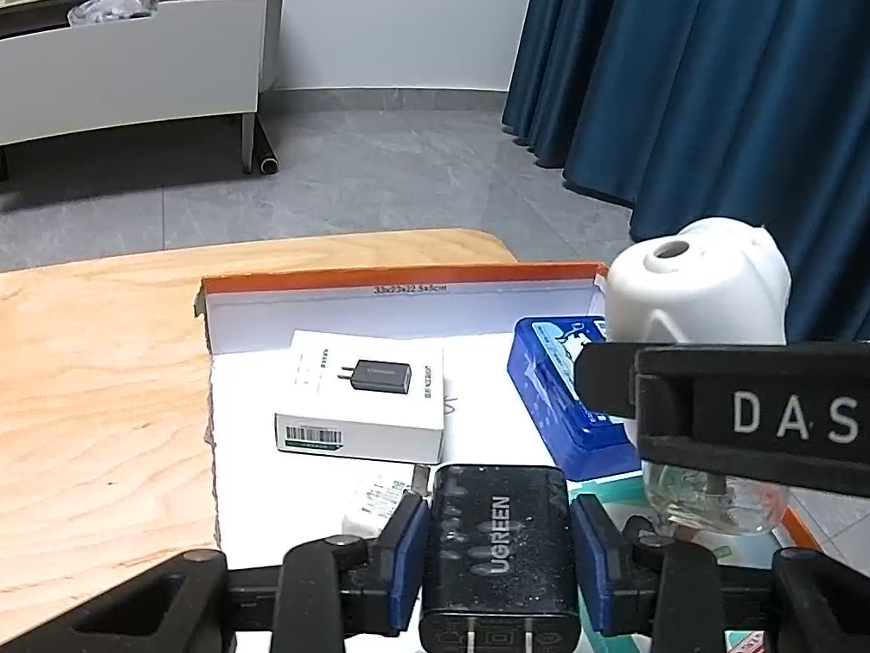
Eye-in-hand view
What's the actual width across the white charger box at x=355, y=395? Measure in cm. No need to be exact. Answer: 7
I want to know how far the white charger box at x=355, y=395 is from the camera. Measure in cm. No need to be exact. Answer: 28
